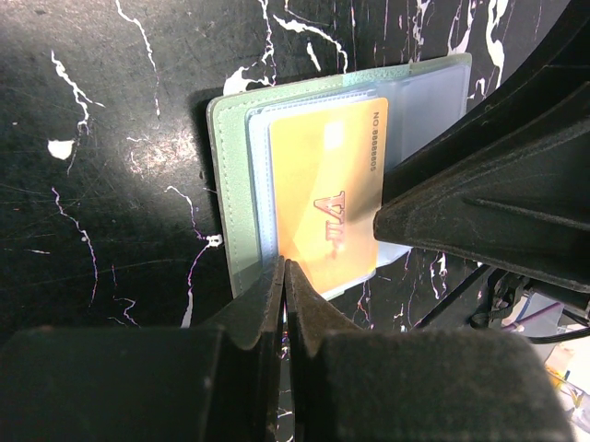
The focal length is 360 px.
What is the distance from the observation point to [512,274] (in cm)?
36.3

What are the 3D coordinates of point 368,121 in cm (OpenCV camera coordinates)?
(3.2, -4.1, 14.3)

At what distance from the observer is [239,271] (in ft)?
0.465

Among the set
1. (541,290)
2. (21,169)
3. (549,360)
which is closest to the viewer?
(21,169)

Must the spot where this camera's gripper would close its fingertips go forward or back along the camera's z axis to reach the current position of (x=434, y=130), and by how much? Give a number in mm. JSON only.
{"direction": "forward", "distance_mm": 33}

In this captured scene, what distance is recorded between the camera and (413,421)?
0.029 metres

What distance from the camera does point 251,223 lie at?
5.34 inches

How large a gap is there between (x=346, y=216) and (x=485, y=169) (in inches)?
2.24

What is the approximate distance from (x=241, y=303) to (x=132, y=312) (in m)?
0.051

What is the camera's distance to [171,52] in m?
0.104

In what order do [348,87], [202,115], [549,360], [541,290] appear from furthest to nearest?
1. [549,360]
2. [541,290]
3. [348,87]
4. [202,115]

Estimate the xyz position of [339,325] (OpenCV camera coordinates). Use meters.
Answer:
(0.011, 0.023, 0.080)

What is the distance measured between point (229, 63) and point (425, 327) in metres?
0.254

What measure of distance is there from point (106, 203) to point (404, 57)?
142 millimetres

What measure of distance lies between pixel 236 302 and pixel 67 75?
72mm

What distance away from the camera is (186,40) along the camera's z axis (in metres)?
0.106

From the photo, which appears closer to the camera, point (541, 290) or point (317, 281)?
point (317, 281)

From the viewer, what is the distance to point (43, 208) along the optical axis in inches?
3.82

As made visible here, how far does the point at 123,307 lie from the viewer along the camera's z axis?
12.1 centimetres

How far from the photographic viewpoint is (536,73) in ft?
0.429

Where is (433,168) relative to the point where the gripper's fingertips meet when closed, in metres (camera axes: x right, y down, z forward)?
(0.065, -0.042, 0.006)

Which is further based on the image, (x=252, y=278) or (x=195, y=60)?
(x=252, y=278)

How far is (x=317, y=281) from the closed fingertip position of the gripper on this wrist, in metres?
0.023

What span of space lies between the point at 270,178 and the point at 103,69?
0.199 ft

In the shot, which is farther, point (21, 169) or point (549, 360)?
point (549, 360)

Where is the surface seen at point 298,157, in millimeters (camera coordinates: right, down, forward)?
(4, -25, 132)

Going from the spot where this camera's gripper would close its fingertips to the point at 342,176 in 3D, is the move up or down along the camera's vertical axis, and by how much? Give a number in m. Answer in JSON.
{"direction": "up", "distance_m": 0.037}
